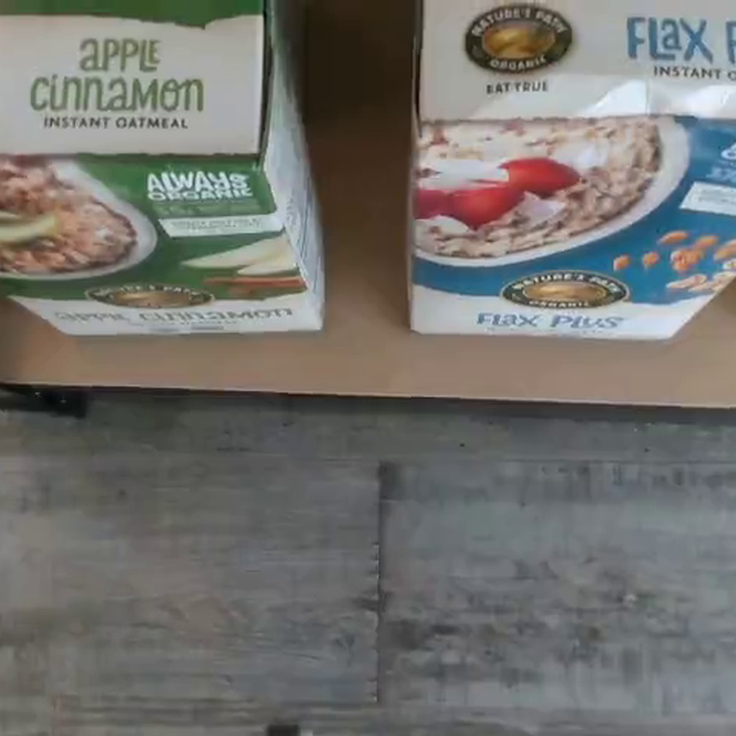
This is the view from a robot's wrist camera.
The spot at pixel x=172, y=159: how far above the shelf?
20.3 cm
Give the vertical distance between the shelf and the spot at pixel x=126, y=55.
20.2 cm
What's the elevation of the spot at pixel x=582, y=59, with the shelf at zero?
20.8 cm
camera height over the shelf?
44.5 cm
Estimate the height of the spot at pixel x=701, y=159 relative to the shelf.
18.4 cm
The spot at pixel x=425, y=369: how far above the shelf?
0.0 cm
